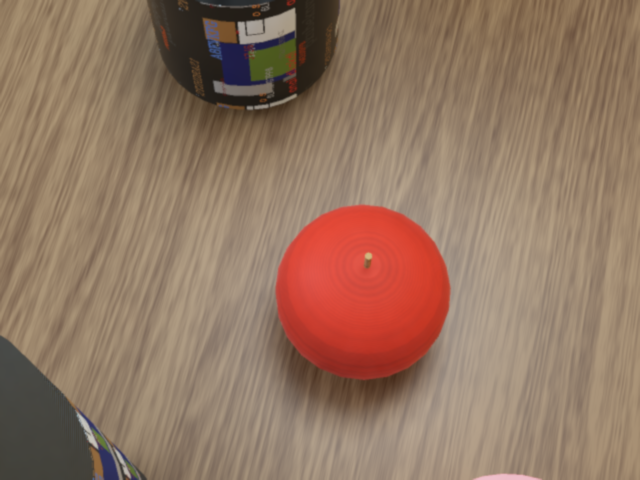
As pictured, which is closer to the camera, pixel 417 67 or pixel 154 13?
pixel 154 13

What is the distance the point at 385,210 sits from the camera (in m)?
0.403

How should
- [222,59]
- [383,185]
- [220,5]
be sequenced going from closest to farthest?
[220,5] → [222,59] → [383,185]

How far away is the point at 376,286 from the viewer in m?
0.380

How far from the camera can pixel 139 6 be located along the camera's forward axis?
0.493m

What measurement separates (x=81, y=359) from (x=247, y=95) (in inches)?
5.22

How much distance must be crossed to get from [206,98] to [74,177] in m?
0.068

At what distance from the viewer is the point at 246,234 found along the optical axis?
17.84 inches

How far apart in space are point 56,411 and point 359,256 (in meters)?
0.166

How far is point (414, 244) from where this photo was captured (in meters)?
0.391

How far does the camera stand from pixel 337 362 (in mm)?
391

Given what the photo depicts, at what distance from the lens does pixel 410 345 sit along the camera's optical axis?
38.9 centimetres

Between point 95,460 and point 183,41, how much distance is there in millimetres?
206

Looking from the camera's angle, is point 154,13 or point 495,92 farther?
point 495,92

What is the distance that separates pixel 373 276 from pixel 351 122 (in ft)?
0.373

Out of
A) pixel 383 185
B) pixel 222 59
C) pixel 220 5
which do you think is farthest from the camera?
pixel 383 185

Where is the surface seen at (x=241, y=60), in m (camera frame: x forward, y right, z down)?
(0.428, -0.032, -0.073)

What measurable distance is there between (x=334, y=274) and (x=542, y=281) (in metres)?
0.111

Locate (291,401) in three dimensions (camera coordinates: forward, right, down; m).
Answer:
(0.428, -0.012, 0.066)

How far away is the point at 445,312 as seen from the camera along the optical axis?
40.1cm

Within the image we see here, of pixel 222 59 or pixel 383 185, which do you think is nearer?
pixel 222 59

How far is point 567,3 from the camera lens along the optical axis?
0.497m

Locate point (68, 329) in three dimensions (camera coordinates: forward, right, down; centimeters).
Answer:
(43.7, -10.5, 3.7)
